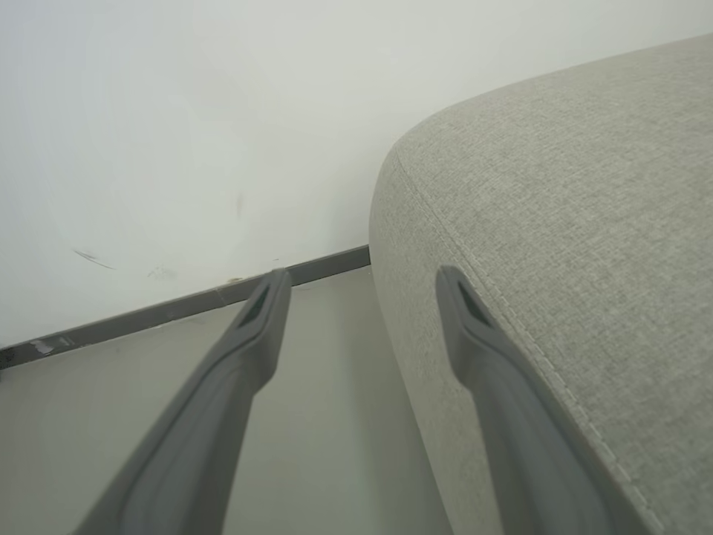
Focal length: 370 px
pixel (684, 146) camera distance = 17.1cm
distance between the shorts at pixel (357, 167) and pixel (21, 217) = Not in this picture
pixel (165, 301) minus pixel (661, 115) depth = 48.9cm
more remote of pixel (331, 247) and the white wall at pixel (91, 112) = Pixel (331, 247)
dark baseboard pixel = (165, 309)
